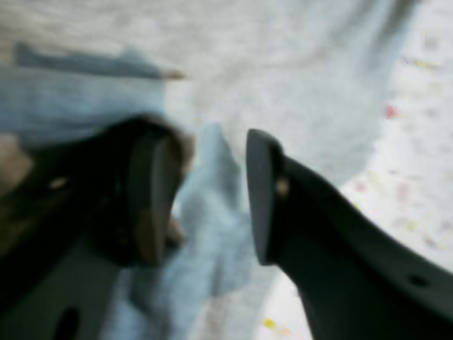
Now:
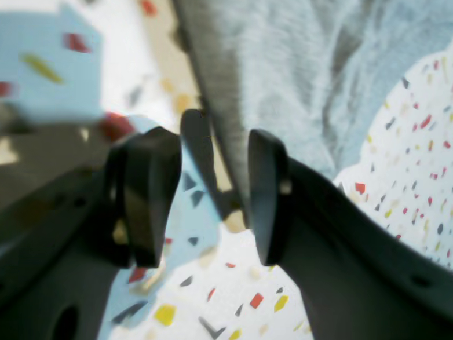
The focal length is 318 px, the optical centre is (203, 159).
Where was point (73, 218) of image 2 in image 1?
on the gripper
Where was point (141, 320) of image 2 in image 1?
out of view
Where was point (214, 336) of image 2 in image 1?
out of view
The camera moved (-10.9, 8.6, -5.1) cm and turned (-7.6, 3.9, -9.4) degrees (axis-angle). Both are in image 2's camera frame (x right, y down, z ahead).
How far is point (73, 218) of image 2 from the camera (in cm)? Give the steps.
In image 1: it moves with the camera, so can't triangulate
Depth by eye ≈ 7.3 cm
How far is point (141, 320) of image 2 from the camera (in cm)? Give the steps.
In image 1: out of view, so can't triangulate
Depth by eye ≈ 14.7 cm
